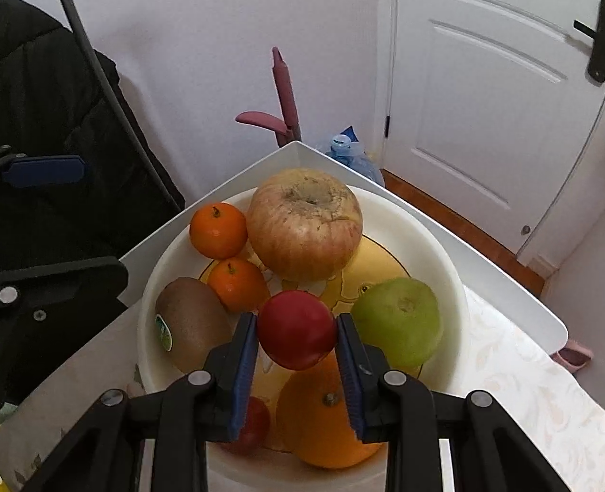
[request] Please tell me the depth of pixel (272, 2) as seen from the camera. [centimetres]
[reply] 53.5 cm
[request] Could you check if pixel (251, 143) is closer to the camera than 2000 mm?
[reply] Yes
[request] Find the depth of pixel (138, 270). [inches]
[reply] 7.7 in
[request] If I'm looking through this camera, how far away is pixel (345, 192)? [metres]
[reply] 0.172 m
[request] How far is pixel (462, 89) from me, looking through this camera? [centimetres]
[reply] 78.4 cm
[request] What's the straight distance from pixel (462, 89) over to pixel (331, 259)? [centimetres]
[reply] 98.1 cm
